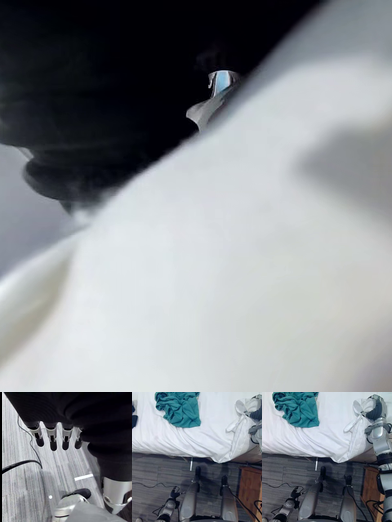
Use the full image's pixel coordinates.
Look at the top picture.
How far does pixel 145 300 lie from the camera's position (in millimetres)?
42

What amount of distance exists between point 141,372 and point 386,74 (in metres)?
0.067

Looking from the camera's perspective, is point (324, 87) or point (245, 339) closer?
point (245, 339)

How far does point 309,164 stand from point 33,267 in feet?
0.197

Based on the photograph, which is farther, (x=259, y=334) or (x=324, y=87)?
(x=324, y=87)

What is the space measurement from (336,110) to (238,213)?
0.025m

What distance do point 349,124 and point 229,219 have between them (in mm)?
25

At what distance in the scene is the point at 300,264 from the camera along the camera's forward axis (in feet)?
0.103

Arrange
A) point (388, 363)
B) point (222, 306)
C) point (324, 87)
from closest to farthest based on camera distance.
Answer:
point (388, 363) < point (222, 306) < point (324, 87)

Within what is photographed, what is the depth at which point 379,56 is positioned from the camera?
42mm

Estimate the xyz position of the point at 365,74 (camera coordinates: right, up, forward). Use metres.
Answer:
(0.031, 0.022, 0.044)

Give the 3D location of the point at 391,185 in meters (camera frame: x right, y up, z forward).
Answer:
(0.026, 0.001, 0.032)

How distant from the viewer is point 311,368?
0.085 ft

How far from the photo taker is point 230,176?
0.138 ft

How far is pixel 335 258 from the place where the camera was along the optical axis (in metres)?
0.030

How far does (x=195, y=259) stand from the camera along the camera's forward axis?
0.038 meters

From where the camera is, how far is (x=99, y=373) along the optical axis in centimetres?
4.8

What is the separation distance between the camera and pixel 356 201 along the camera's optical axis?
0.032m

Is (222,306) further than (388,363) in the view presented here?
Yes

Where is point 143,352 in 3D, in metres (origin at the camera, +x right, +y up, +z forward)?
(-0.010, -0.029, 0.046)

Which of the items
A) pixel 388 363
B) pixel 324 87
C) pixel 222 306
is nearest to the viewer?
pixel 388 363

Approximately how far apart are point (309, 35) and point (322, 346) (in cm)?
10.0

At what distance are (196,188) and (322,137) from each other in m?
0.022
